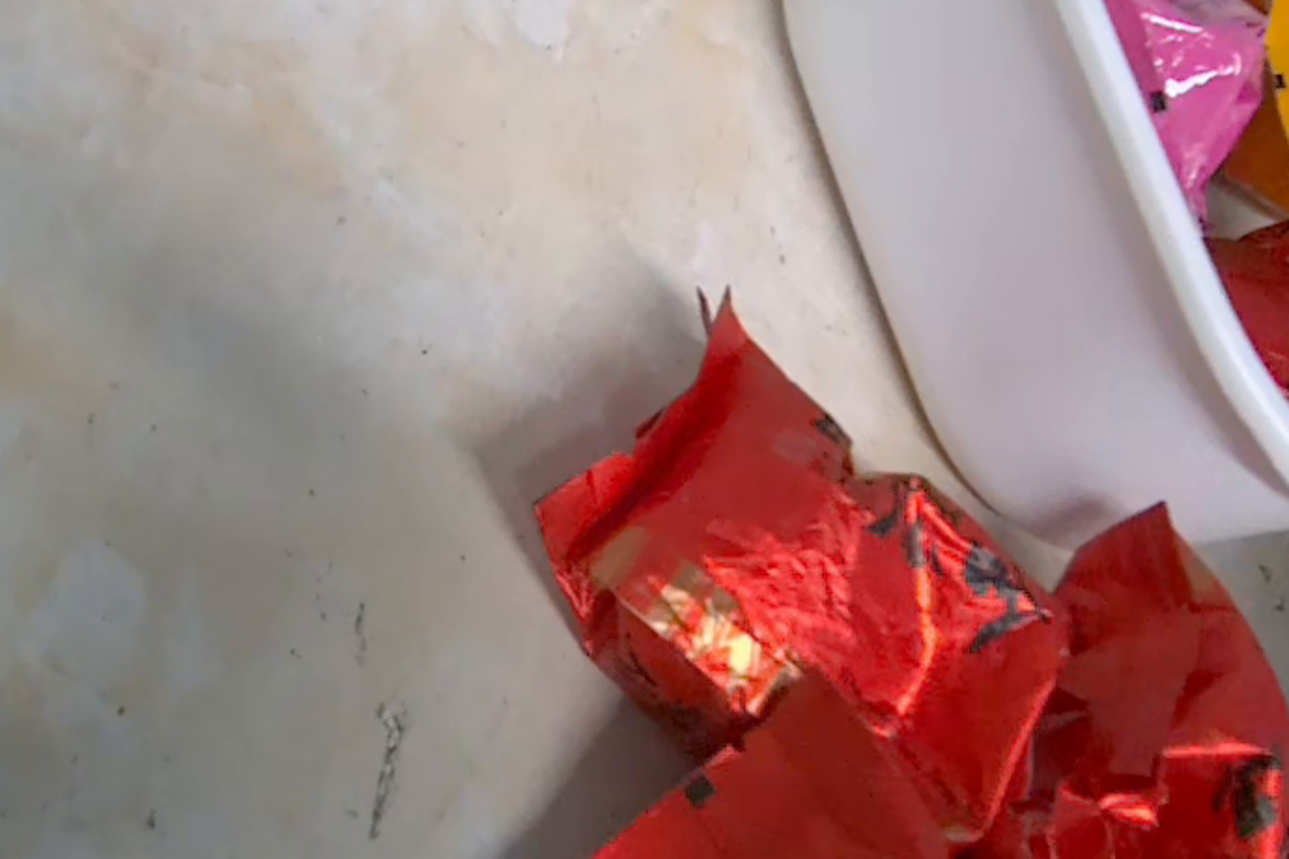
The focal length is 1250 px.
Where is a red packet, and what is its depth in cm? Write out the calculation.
Position in the image: (748, 566)
Edge pixels: (691, 747), (924, 484)
Apparent span = √((924 - 691)² + (747 - 484)²) = 351 px
Real span ≈ 5.0 cm
Depth = focal length × real span / apparent span = 1250 × 5.0 / 351 = 17.8 cm
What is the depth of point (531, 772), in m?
0.183
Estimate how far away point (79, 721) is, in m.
0.154
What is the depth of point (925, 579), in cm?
18.2
